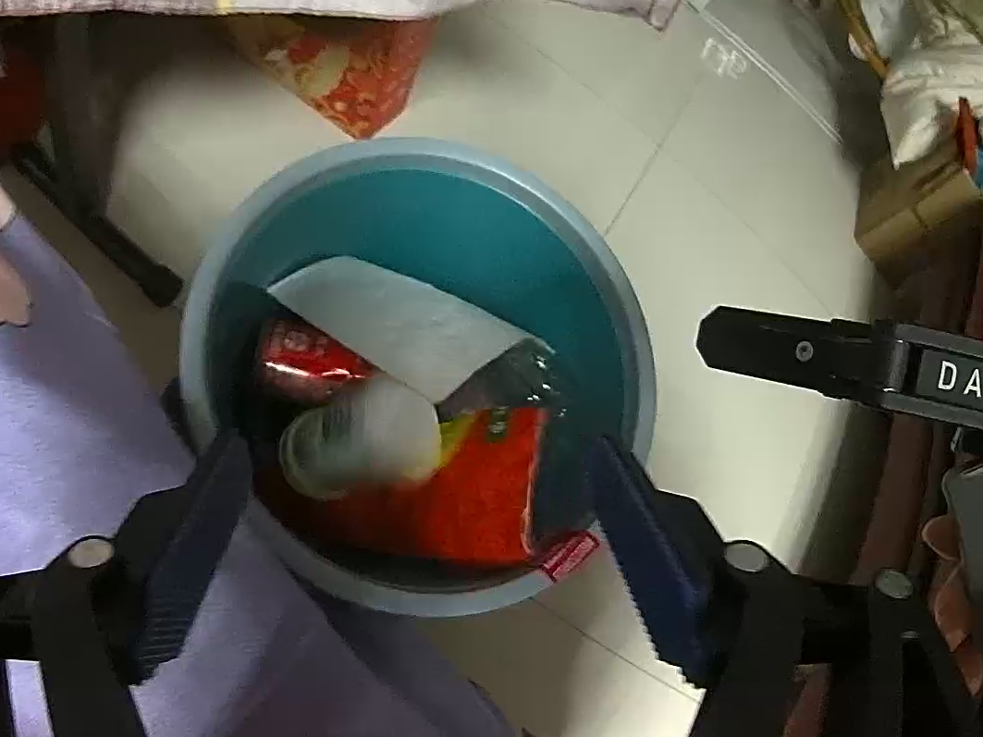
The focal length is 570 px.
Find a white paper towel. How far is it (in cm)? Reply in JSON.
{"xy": [403, 327], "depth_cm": 28.2}
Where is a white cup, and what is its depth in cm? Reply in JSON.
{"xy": [365, 437], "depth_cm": 26.4}
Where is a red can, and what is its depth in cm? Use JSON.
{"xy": [301, 360], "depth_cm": 31.4}
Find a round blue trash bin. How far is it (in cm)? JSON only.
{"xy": [431, 159], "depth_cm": 29.7}
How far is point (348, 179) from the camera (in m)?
0.29
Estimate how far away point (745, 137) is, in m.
1.08
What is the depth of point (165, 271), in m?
0.66
